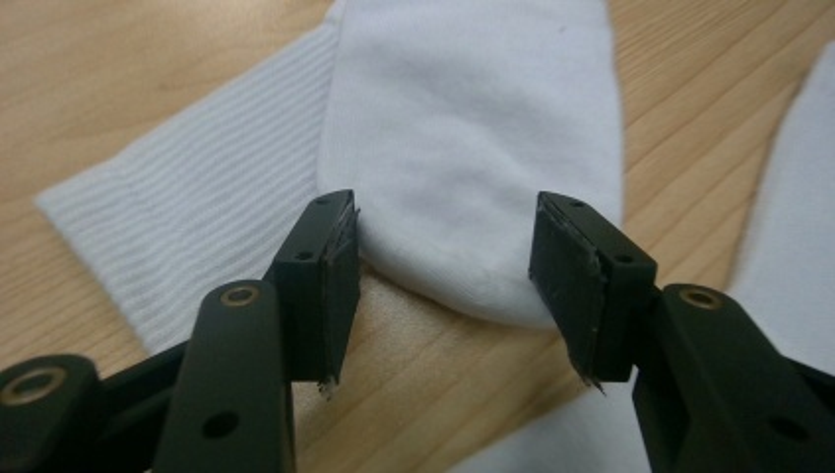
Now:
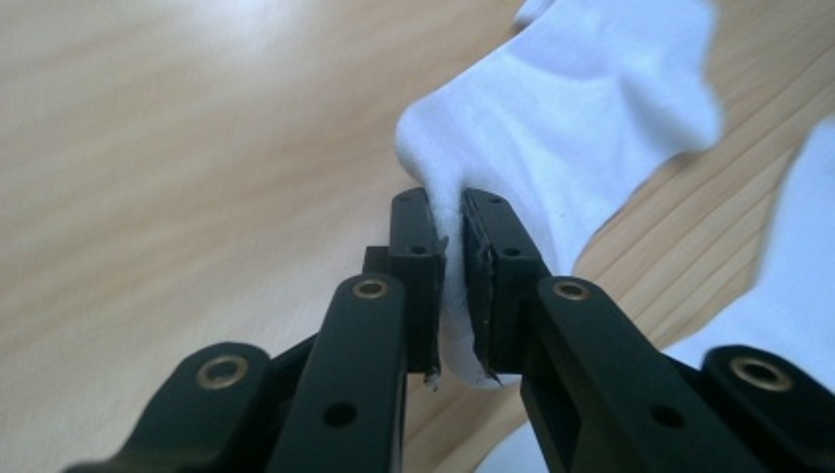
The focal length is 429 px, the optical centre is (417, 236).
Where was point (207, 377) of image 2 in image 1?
on the gripper
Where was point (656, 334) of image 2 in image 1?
hidden
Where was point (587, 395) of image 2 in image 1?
on the gripper
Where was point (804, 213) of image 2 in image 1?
[810, 170]
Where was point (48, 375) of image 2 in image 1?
out of view
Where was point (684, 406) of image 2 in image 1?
on the gripper
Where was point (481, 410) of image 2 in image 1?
out of view
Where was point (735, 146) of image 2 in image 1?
[714, 85]
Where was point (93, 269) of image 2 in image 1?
out of view
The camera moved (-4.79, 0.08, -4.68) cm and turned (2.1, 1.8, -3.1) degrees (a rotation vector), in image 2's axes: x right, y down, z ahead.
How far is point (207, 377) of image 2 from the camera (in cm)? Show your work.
In image 1: it moves with the camera, so can't triangulate
Depth ~ 6.0 cm
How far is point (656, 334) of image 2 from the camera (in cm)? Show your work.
In image 1: hidden, so can't triangulate
Depth ~ 15.8 cm
